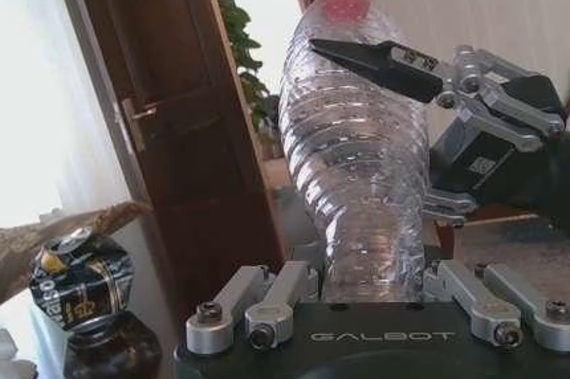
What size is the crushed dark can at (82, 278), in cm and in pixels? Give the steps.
Real span ~ 9.9 cm
Edge pixels: (47, 315), (117, 244)
Span in the image = sqrt((117 - 47)**2 + (315 - 244)**2) = 100 px
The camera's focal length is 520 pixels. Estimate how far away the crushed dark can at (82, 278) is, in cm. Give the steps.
Depth = focal length * real span / span in the image = 520 * 9.9 / 100 = 51.5 cm
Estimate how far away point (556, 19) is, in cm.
241.1
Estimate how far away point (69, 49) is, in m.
2.235
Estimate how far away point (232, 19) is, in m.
3.537
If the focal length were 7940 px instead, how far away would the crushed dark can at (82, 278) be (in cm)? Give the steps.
Depth = focal length * real span / span in the image = 7940 * 9.9 / 100 = 786.1 cm
